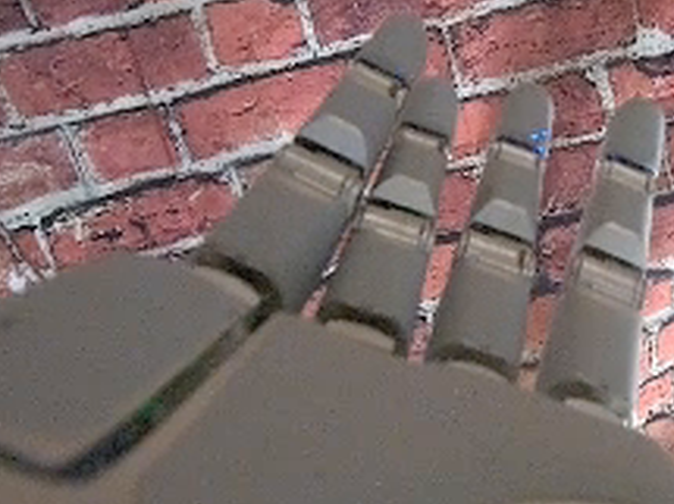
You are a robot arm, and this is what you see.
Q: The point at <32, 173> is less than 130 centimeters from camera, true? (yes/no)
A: yes
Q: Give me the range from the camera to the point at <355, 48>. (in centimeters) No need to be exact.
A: 69 centimeters
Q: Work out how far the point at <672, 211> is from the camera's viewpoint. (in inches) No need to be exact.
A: 25 inches
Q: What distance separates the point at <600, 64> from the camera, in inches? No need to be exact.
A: 25 inches
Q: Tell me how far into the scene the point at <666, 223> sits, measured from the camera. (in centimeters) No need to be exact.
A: 63 centimeters
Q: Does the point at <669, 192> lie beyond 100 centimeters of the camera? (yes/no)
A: no
